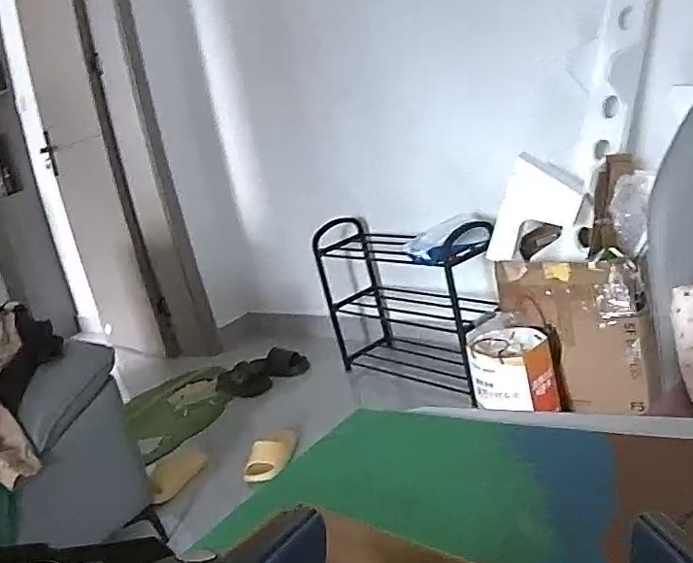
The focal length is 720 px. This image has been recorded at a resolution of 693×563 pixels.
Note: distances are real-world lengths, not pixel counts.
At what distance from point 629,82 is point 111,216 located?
2.185 m

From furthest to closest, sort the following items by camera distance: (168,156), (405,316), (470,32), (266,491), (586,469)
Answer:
(168,156) → (405,316) → (470,32) → (266,491) → (586,469)

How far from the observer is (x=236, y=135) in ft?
9.051

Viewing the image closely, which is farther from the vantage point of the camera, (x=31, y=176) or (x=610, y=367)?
(x=31, y=176)

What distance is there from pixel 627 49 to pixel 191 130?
69.34 inches

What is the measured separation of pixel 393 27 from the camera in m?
2.152

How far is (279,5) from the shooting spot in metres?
2.413

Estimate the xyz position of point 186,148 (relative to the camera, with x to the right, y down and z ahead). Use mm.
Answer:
(-651, -538, 2850)

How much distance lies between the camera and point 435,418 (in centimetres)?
54.7

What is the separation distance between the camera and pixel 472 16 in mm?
1973

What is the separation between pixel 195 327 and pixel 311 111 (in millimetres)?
1039

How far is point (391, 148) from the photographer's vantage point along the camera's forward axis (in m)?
2.319

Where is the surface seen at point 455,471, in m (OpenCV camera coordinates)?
(0.071, 0.126, 0.467)

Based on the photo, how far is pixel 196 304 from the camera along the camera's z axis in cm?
293.9

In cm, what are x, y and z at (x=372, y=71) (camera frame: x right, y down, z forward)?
(6.7, -67.2, 226.1)

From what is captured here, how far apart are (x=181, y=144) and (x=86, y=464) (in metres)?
1.591

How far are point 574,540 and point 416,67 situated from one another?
77.05 inches

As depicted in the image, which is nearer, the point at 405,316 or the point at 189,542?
the point at 189,542

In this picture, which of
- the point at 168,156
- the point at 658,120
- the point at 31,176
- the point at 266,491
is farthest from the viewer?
the point at 31,176

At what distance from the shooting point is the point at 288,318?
291.7 cm

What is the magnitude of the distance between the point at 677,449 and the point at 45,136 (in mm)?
3343

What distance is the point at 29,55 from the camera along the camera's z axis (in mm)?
3085

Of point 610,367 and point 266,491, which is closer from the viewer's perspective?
point 266,491
